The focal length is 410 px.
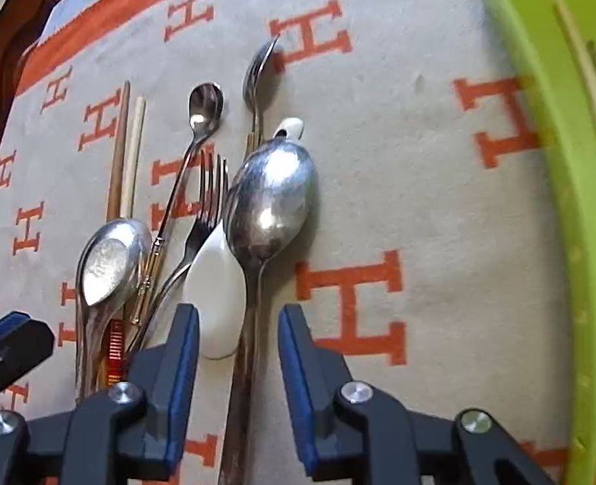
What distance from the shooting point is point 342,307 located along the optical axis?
0.162 m

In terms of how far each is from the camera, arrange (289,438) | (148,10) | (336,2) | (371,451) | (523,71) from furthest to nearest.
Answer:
(148,10), (336,2), (289,438), (523,71), (371,451)

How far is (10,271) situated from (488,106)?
36.2 centimetres

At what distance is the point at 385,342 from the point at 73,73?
35.7cm

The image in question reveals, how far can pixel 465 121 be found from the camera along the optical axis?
6.18 inches

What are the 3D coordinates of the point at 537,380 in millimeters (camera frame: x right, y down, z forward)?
(89, 51, 122)

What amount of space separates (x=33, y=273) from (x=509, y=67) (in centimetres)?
33.8

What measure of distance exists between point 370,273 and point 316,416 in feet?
0.287

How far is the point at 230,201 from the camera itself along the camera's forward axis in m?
0.177

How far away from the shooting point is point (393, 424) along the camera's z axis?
7.5 cm

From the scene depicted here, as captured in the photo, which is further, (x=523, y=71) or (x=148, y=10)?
(x=148, y=10)

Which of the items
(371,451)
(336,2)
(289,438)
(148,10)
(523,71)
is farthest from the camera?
(148,10)

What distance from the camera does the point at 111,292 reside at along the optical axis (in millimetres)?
190

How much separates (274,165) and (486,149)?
93 millimetres

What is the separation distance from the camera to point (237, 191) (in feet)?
0.579

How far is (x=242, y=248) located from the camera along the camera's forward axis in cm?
16.7

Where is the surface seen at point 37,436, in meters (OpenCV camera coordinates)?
(-0.054, 0.044, 0.066)

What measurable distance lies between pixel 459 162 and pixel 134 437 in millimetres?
149

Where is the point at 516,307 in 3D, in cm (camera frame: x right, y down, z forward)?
(8.2, 2.5, 13.3)

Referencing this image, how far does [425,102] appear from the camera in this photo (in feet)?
0.547

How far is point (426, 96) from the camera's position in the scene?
0.167m

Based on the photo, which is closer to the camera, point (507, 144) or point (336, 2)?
point (507, 144)
